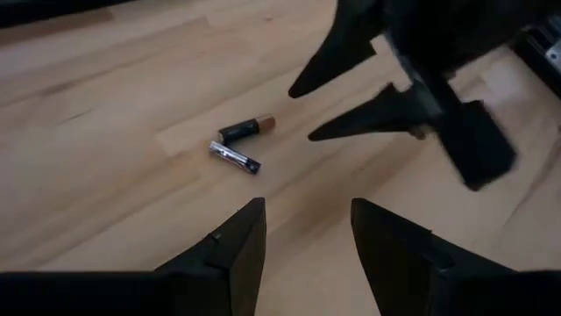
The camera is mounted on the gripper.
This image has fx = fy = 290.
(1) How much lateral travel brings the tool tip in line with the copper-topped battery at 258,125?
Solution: Left 3.1cm.
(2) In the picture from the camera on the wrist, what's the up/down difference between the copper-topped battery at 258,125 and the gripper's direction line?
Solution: Up 0.1cm.
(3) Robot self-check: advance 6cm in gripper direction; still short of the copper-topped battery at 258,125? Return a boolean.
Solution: True
